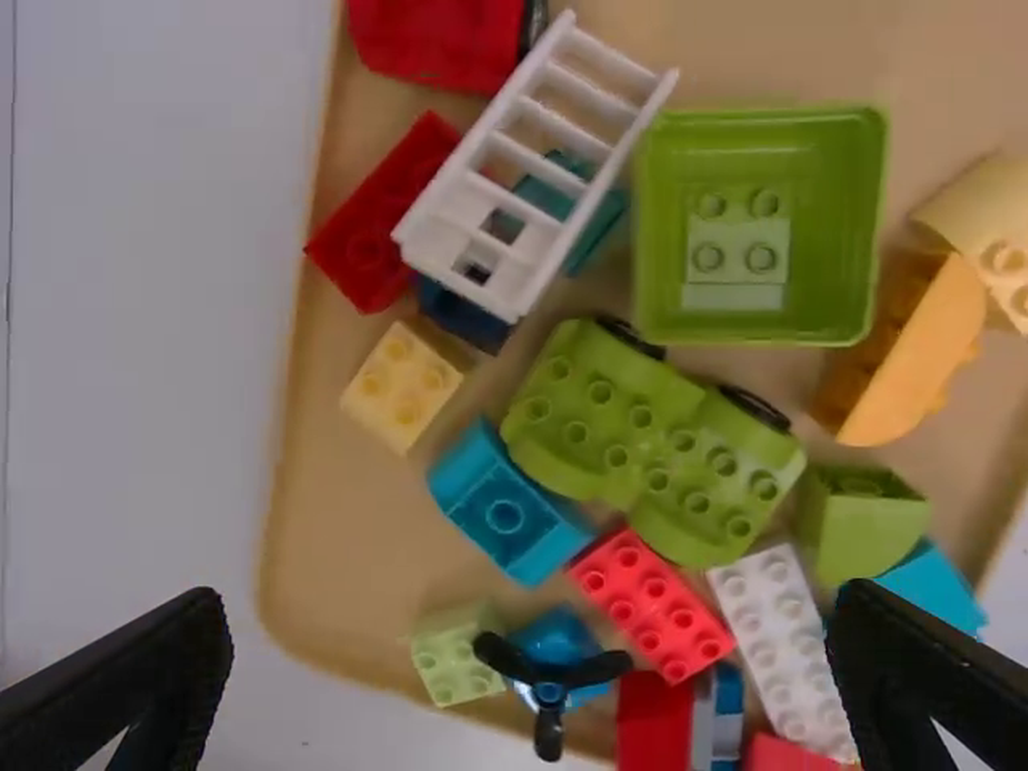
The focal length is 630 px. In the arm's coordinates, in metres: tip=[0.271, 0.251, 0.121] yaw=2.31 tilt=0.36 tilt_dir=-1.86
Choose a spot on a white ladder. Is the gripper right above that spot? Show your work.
White ladder: at (534, 169)
Where the gripper would land: (597, 443)
Offset right in the image ≈ -0.017 m
Offset up in the image ≈ 0.083 m
Image right, in the arm's axes = (cos(yaw), sin(yaw)) = (cos(2.31), sin(2.31)) = (-0.674, 0.739)
Image up, in the arm's axes = (-sin(yaw), cos(yaw)) = (-0.739, -0.674)
Move = offset right × image right + offset up × image up = -0.017 × (-0.674, 0.739) + 0.083 × (-0.739, -0.674) = (-0.050, -0.069) m
Target = tip + move = (0.271, 0.251) + (-0.050, -0.069) = (0.221, 0.182) m
Distance to move = √((-0.050)² + (-0.069)²) = 0.085 m
Lined up (within 0.02 m)? 0.085 ≥ 0.02, so no
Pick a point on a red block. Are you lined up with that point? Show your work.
Red block: at (373, 217)
Where the gripper would land: (597, 443)
Offset right in the image ≈ -0.076 m
Offset up in the image ≈ 0.074 m
Image right, in the arm's axes = (cos(yaw), sin(yaw)) = (cos(2.31), sin(2.31)) = (-0.674, 0.739)
Image up, in the arm's axes = (-sin(yaw), cos(yaw)) = (-0.739, -0.674)
Move = offset right × image right + offset up × image up = -0.076 × (-0.674, 0.739) + 0.074 × (-0.739, -0.674) = (-0.003, -0.106) m
Target = tip + move = (0.271, 0.251) + (-0.003, -0.106) = (0.268, 0.145) m
Distance to move = √((-0.003)² + (-0.106)²) = 0.106 m
Lined up (within 0.02 m)? 0.106 ≥ 0.02, so no
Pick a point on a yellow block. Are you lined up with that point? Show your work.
Yellow block: at (405, 387)
Where the gripper would land: (597, 443)
Offset right in the image ≈ -0.067 m
Offset up in the image ≈ 0.017 m
Image right, in the arm's axes = (cos(yaw), sin(yaw)) = (cos(2.31), sin(2.31)) = (-0.674, 0.739)
Image up, in the arm's axes = (-sin(yaw), cos(yaw)) = (-0.739, -0.674)
Move = offset right × image right + offset up × image up = -0.067 × (-0.674, 0.739) + 0.017 × (-0.739, -0.674) = (0.033, -0.061) m
Target = tip + move = (0.271, 0.251) + (0.033, -0.061) = (0.304, 0.190) m
Distance to move = √(0.033² + (-0.061)²) = 0.069 m
Lined up (within 0.02 m)? 0.069 ≥ 0.02, so no
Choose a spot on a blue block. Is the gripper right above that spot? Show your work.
Blue block: at (932, 593)
Where the gripper would land: (597, 443)
Offset right in the image ≈ 0.111 m
Offset up in the image ≈ -0.049 m
Image right, in the arm's axes = (cos(yaw), sin(yaw)) = (cos(2.31), sin(2.31)) = (-0.674, 0.739)
Image up, in the arm's axes = (-sin(yaw), cos(yaw)) = (-0.739, -0.674)
Move = offset right × image right + offset up × image up = 0.111 × (-0.674, 0.739) + (-0.049) × (-0.739, -0.674) = (-0.039, 0.115) m
Target = tip + move = (0.271, 0.251) + (-0.039, 0.115) = (0.232, 0.366) m
Distance to move = √((-0.039)² + 0.115²) = 0.121 m
Lined up (within 0.02 m)? 0.121 ≥ 0.02, so no
